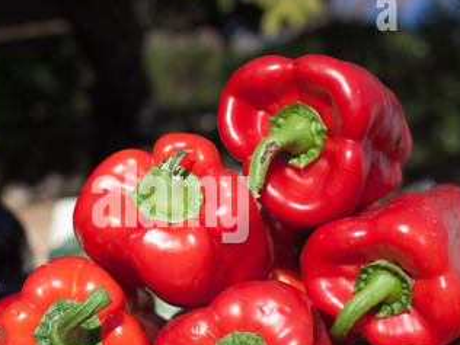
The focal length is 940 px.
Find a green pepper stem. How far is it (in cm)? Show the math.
Pixel: (287, 140)
Edges: (249, 181), (316, 112)
Apparent span = sqrt((316 - 249)^2 + (181 - 112)^2) = 96 px
Actual span: about 5.4 cm
Depth = focal length * actual span / apparent span = 940 * 5.4 / 96 = 52.9 cm
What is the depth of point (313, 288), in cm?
52.0
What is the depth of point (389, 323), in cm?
50.8
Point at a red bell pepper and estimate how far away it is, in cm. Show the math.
Pixel: (172, 221)
Edges: (83, 188), (271, 258)
Apparent span = sqrt((271 - 83)^2 + (258 - 188)^2) = 201 px
Actual span: about 10.8 cm
Depth = focal length * actual span / apparent span = 940 * 10.8 / 201 = 50.5 cm
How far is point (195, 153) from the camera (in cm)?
52.7
